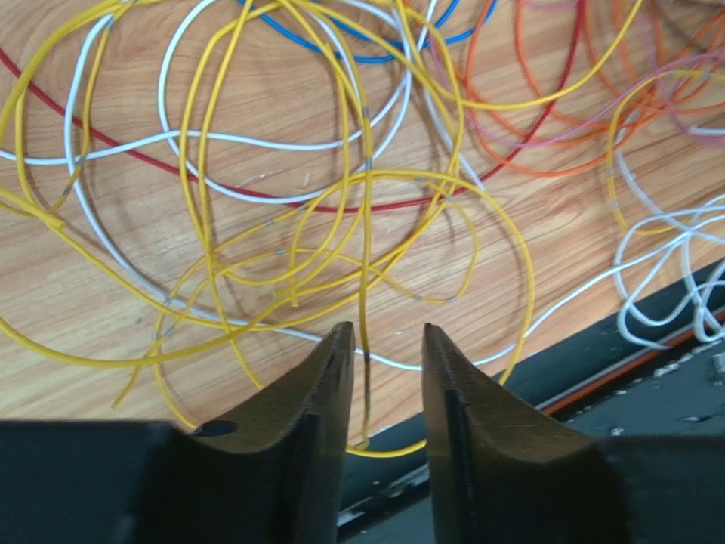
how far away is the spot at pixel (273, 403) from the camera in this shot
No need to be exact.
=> 0.09 m
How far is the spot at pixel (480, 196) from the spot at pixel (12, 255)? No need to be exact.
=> 0.17 m
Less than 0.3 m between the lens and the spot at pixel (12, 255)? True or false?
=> true
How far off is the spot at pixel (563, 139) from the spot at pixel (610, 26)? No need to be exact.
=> 0.05 m
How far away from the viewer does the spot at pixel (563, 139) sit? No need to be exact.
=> 0.20 m
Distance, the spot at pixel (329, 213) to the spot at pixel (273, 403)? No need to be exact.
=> 0.11 m
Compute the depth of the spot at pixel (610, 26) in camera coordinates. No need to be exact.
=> 0.20 m
